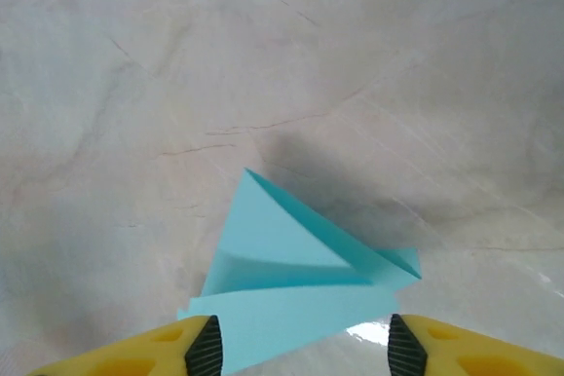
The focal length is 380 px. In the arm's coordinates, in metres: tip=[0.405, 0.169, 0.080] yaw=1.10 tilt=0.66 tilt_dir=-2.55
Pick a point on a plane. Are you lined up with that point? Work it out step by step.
Plane: pixel (293, 272)
Spot straight below the gripper: (399, 259)
Offset right in the image ≈ -0.036 m
Offset up in the image ≈ -0.006 m
Image right, in the arm's axes = (cos(yaw), sin(yaw)) = (cos(1.10), sin(1.10)) = (0.454, 0.891)
Image up, in the arm's axes = (-sin(yaw), cos(yaw)) = (-0.891, 0.454)
Move = offset right × image right + offset up × image up = -0.036 × (0.454, 0.891) + (-0.006) × (-0.891, 0.454) = (-0.011, -0.035) m
Goal = tip + move = (0.405, 0.169) + (-0.011, -0.035) = (0.394, 0.134) m
Length of the move = √((-0.011)² + (-0.035)²) = 0.037 m
Lined up (within 0.02 m)? 0.037 ≥ 0.02, so no
